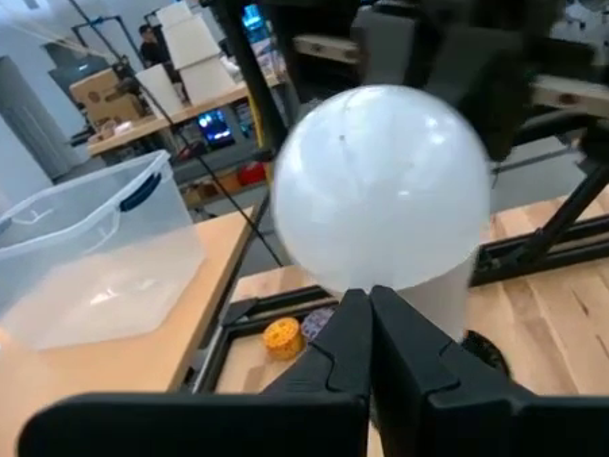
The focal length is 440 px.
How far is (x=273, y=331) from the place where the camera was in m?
0.726

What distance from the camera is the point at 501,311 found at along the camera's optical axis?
2.080 feet

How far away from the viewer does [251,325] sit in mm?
803

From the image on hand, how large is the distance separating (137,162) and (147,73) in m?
1.445

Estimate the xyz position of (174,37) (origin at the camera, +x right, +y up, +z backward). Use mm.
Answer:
(-614, 911, -2119)

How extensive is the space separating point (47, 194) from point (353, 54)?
1.093 meters

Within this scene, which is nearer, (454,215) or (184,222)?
(454,215)

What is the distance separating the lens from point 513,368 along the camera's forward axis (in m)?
0.545

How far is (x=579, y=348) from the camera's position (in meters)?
0.532

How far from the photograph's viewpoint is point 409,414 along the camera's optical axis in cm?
6.8

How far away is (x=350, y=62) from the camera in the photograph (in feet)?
0.732

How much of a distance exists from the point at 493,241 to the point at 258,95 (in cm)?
57.7

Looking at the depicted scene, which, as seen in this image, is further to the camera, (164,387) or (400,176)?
(164,387)

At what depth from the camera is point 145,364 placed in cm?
81.3

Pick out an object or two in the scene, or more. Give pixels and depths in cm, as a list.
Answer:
- globe [381, 187]: 11.6 cm

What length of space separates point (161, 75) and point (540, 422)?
2478 mm

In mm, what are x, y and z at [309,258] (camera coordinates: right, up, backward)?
(2, -8, -122)

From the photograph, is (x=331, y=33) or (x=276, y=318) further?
(x=276, y=318)
